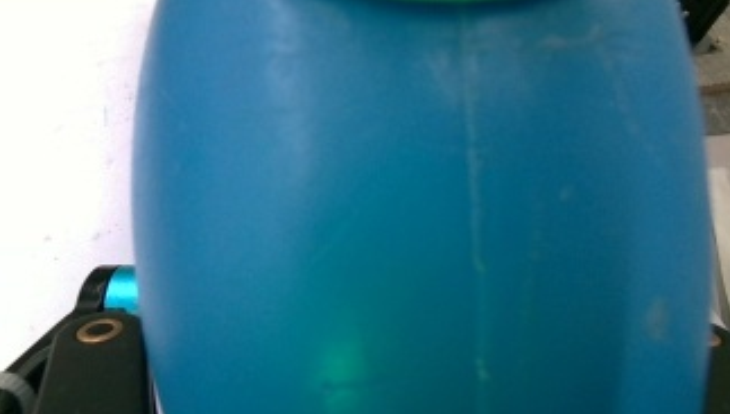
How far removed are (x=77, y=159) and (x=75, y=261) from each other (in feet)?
0.197

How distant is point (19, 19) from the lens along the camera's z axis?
0.295 m

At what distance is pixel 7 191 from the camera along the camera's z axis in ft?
0.729

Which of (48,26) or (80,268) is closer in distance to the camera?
(80,268)

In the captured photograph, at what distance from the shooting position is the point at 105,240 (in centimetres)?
21.2

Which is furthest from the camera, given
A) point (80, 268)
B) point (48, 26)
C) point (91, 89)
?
point (48, 26)

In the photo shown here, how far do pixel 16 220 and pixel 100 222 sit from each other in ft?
0.128

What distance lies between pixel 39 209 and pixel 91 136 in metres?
0.048

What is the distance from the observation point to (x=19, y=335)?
0.183m

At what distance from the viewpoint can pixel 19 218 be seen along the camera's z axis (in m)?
0.214

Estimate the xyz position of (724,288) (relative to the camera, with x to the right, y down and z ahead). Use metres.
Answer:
(0.250, 0.057, 0.360)

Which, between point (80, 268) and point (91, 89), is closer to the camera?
point (80, 268)

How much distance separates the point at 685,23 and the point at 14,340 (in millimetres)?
1538

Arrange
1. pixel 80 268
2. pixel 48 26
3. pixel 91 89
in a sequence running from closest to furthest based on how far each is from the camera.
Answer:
pixel 80 268 → pixel 91 89 → pixel 48 26

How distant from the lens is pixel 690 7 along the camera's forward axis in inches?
50.14

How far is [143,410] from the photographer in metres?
0.064

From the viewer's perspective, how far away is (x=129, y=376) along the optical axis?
0.070m

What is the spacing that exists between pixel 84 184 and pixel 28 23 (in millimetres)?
142

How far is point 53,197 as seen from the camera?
22.2 cm

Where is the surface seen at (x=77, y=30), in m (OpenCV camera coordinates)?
(-0.177, -0.109, 0.293)

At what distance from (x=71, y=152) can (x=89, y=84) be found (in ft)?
0.166

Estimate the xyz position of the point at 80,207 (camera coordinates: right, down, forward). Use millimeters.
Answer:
(-135, 0, 221)
